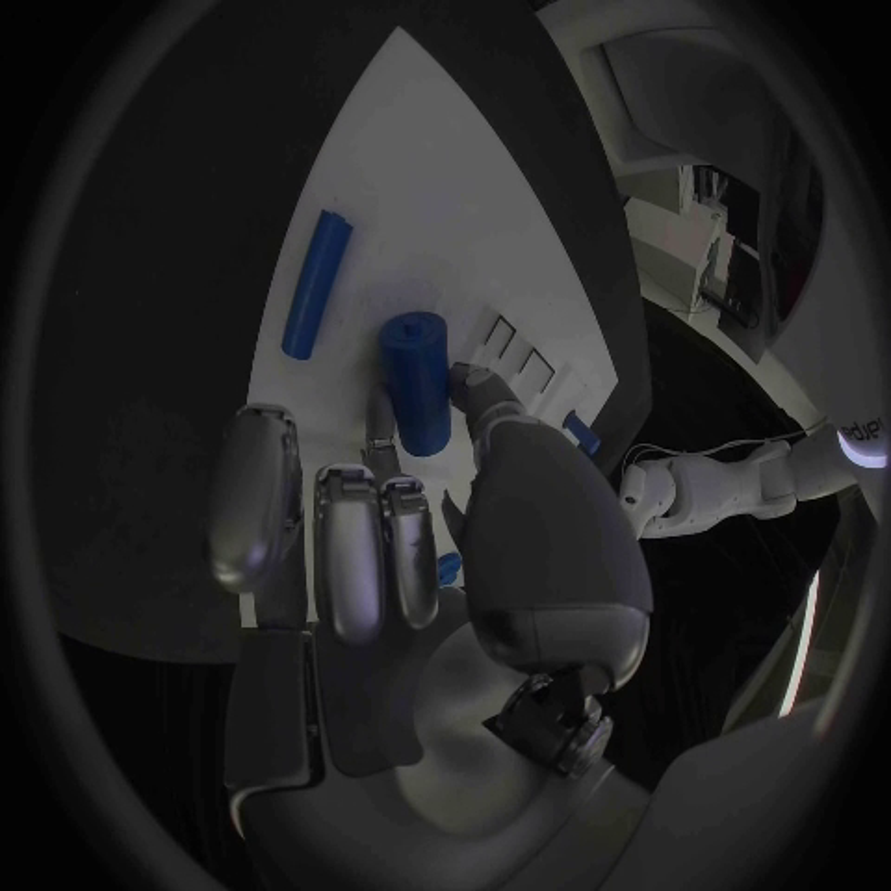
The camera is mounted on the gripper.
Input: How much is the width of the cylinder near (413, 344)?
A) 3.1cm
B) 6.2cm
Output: A) 3.1cm
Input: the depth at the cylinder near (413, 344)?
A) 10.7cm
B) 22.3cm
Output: A) 10.7cm
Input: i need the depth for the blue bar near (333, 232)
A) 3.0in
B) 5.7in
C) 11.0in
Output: A) 3.0in
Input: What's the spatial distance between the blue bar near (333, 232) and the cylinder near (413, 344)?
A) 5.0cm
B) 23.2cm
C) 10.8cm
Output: A) 5.0cm
